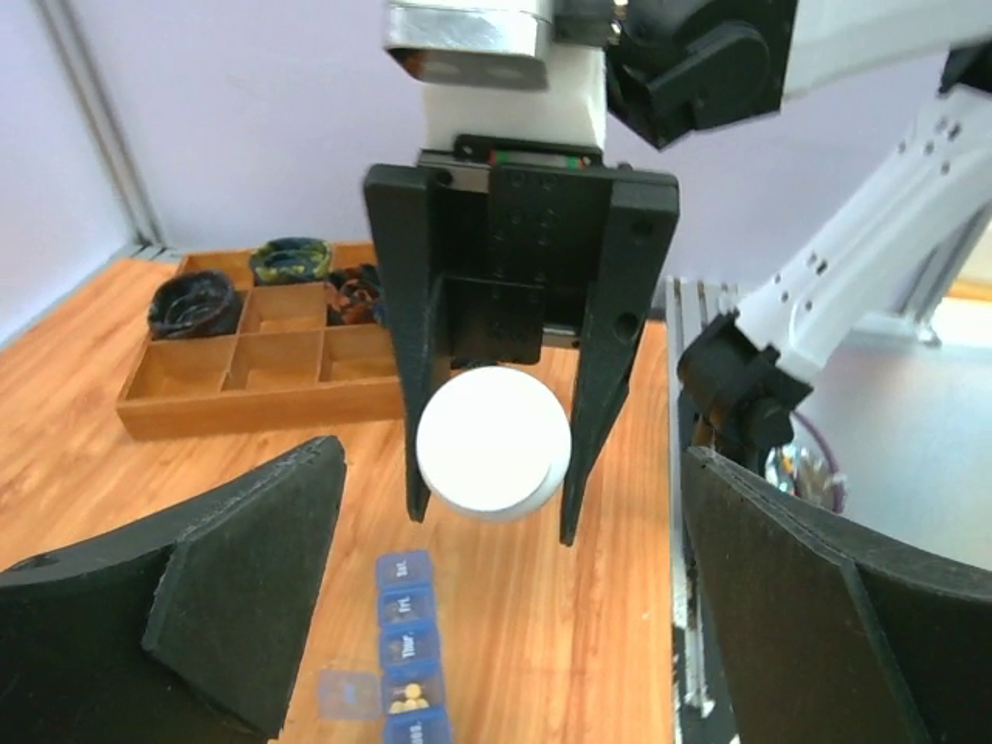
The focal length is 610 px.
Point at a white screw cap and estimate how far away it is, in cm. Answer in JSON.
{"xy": [493, 434], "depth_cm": 17.1}
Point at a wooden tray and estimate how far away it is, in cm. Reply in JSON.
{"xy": [287, 372], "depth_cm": 61.7}
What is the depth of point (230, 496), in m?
0.103
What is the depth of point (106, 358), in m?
0.639
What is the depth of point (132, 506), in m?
0.500
